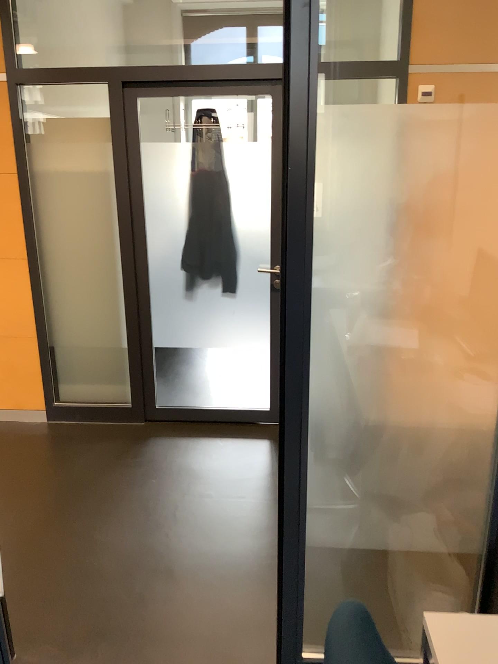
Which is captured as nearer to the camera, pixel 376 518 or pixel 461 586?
pixel 376 518

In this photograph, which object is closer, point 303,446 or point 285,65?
point 285,65

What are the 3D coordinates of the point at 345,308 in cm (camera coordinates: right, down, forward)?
(26, -4, 147)

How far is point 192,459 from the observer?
3.16 meters

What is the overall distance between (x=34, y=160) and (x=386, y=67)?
6.83ft

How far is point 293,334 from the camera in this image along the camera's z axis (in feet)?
4.70

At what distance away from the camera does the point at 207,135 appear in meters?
3.15

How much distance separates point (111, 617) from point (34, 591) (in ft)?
1.18

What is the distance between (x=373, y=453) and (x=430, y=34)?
237 cm

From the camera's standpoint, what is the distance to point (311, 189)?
1359 mm

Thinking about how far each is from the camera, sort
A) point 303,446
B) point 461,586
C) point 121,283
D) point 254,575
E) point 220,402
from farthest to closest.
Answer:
point 220,402 → point 121,283 → point 254,575 → point 461,586 → point 303,446

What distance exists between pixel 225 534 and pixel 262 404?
4.06 feet

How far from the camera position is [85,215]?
3387 millimetres

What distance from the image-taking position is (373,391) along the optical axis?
2129 millimetres

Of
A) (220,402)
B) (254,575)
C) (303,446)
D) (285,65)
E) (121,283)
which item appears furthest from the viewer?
(220,402)

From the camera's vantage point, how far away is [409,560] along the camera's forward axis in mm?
2068

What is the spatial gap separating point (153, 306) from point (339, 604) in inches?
108

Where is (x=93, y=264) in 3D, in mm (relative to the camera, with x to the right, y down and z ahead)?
(-973, -378, 3475)

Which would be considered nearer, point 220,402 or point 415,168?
point 415,168

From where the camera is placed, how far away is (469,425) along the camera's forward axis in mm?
1547

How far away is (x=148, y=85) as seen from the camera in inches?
121

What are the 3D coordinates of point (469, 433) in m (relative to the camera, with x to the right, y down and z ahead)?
(0.62, 0.30, 1.55)

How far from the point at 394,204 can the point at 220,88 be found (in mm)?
2000
